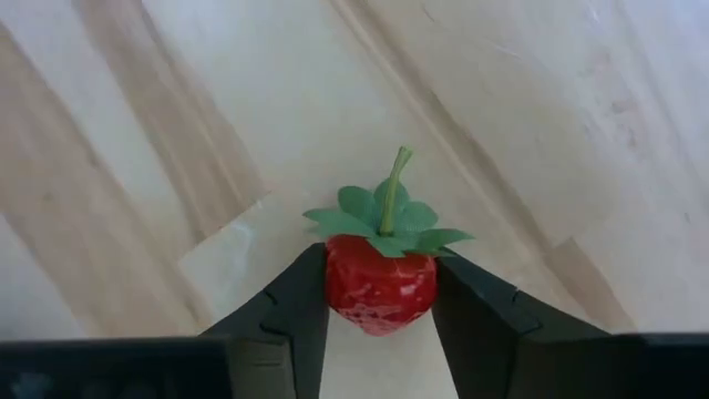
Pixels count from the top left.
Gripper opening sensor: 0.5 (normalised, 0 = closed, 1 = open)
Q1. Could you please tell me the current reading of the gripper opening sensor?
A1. 0.5 (normalised)

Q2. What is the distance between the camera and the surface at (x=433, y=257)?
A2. 9.7 centimeters.

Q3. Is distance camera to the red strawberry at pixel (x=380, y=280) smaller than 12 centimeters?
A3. Yes.

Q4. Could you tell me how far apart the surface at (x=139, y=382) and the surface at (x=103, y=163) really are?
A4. 11.6 centimeters.

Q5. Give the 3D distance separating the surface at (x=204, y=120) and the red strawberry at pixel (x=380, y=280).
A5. 8.0 centimeters.

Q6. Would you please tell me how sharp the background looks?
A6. The background looks soft and somewhat blurry.

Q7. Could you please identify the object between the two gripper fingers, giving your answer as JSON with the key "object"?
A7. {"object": "strawberry"}

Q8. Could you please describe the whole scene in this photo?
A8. A dark two-fingered gripper is holding a red strawberry with green leaves and a stem. Behind it is a pale surface with light brown, wood-like bands running diagonally across it.

